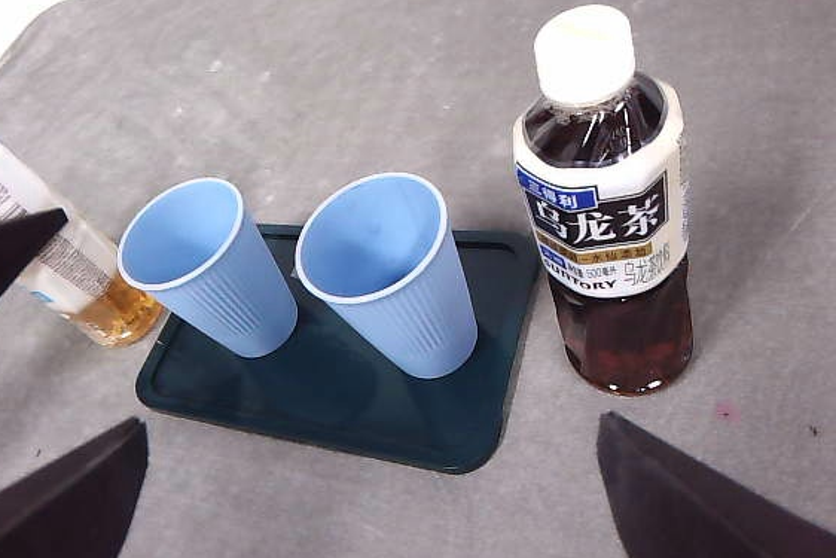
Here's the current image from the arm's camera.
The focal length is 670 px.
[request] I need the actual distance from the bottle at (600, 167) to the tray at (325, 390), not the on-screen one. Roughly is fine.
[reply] ~25 cm
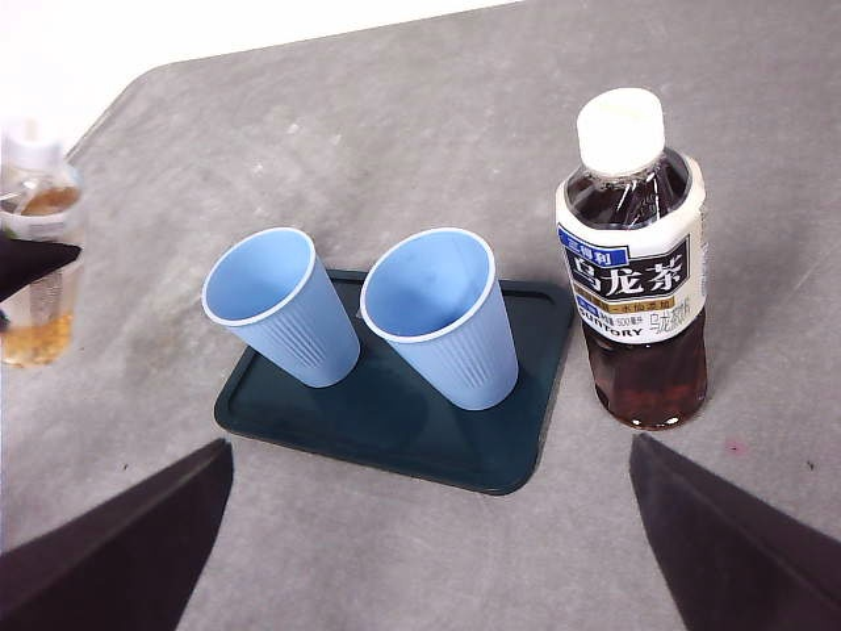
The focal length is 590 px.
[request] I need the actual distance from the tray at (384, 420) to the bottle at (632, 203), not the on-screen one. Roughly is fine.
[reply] ~25 cm
